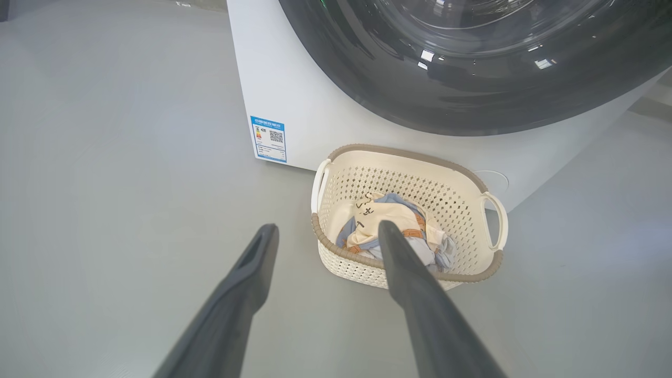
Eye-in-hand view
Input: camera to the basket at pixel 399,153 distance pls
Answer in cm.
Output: 45.9
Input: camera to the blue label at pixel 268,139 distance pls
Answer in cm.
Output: 51.5
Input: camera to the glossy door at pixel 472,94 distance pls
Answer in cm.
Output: 32.4
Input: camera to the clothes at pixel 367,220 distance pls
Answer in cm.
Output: 43.6
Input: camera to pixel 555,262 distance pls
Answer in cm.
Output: 50.6
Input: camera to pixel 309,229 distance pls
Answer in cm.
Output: 50.3
